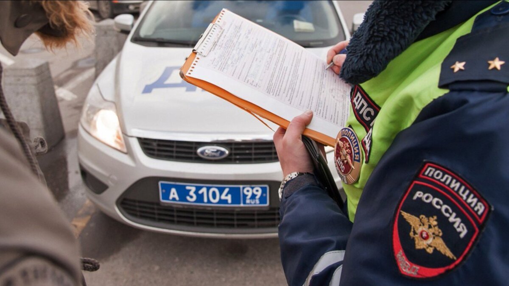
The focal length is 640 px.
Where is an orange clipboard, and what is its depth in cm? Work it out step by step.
Position in the image: (245, 103)
Edge pixels: (183, 66), (334, 145)
Size in pixels = sqrt((334 - 183)**2 + (145 - 66)**2) = 170 px
Physical size ~ 26.9 cm
Distance from the camera = focal length * physical size / size in pixels = 640 * 26.9 / 170 = 101.3 cm
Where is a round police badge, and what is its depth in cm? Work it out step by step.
Position in the image: (348, 156)
Edge pixels: (345, 127), (349, 184)
Size in pixels = sqrt((349 - 345)**2 + (184 - 127)**2) = 57 px
Physical size ~ 8.0 cm
Distance from the camera = focal length * physical size / size in pixels = 640 * 8.0 / 57 = 89.8 cm
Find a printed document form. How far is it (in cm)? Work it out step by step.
Position in the image: (272, 73)
Edge pixels: (209, 40), (348, 112)
Size in pixels = sqrt((348 - 209)**2 + (112 - 40)**2) = 157 px
Physical size ~ 26.3 cm
Distance from the camera = focal length * physical size / size in pixels = 640 * 26.3 / 157 = 107.2 cm
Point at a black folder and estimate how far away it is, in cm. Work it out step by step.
Position in the image: (323, 170)
Edge pixels: (305, 136), (342, 209)
Size in pixels = sqrt((342 - 305)**2 + (209 - 136)**2) = 82 px
Physical size ~ 13.0 cm
Distance from the camera = focal length * physical size / size in pixels = 640 * 13.0 / 82 = 101.5 cm
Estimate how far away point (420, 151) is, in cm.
74.0
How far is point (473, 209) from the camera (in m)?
0.711
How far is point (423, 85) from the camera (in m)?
0.751
